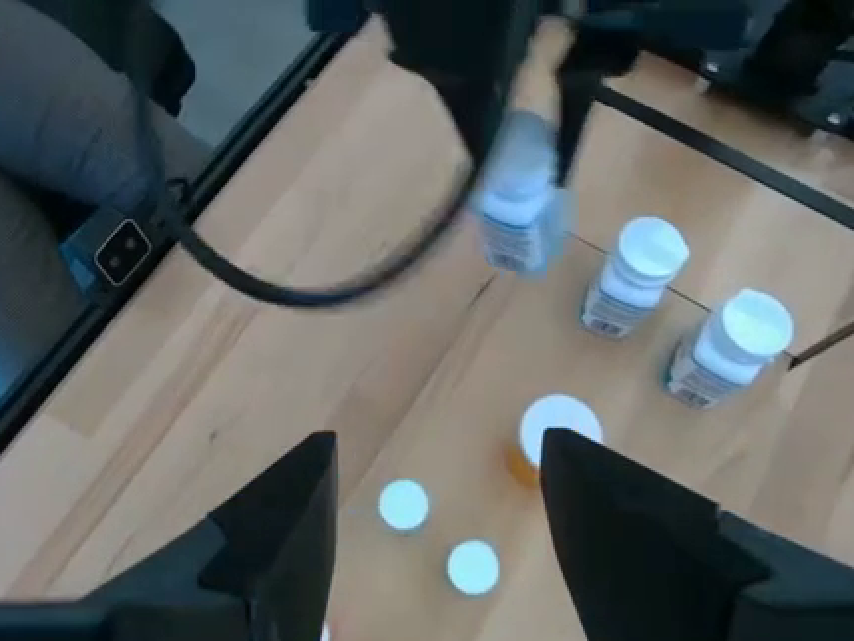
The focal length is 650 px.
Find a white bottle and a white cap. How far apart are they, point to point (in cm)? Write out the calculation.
White bottle: at (647, 259), depth ≈ 36.5 cm
White cap: at (403, 496), depth ≈ 34.6 cm
Difference in the image plane ≈ 19.1 cm
Depth difference = 36.5 − 34.6 = 1.9 cm
Total distance = √(difference in the image plane² + depth difference²) = √(19.1² + 1.9²) = 19.2 cm
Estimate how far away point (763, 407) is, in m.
0.419
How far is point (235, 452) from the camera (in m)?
0.466
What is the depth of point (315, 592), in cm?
8.3
